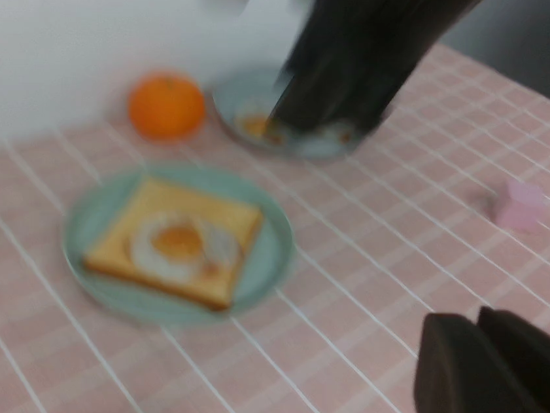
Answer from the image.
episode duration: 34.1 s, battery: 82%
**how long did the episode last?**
the episode lasted 34.1 s.

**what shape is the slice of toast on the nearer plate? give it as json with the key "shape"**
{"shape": "square"}

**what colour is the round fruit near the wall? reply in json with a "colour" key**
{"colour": "orange"}

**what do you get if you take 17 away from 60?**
taking 17 away from 60 leaves 43.

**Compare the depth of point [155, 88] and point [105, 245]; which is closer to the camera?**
point [105, 245]

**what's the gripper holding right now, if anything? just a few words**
nothing that i can see

